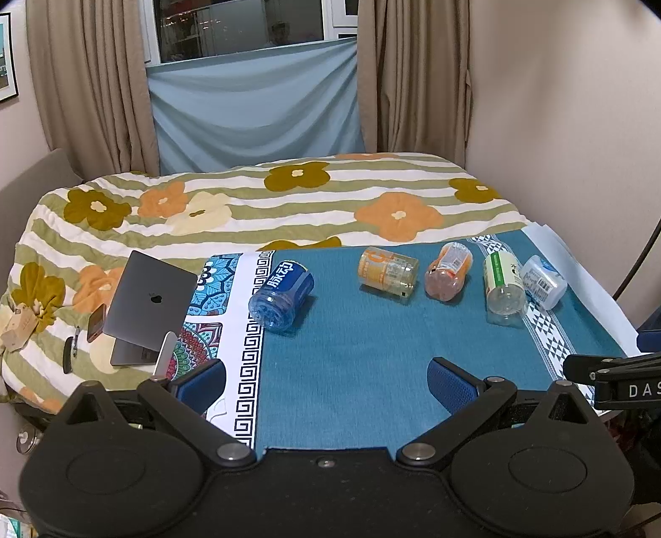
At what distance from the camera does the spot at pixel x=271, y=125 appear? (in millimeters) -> Around 1505 mm
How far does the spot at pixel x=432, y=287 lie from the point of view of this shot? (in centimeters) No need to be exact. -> Around 44 cm
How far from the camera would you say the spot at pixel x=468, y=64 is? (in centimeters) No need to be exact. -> Around 118 cm
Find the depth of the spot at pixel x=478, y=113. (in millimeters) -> Around 1260 mm
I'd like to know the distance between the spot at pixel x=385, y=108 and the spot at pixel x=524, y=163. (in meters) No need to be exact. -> Around 0.75 m
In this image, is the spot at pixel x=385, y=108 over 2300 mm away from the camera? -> No
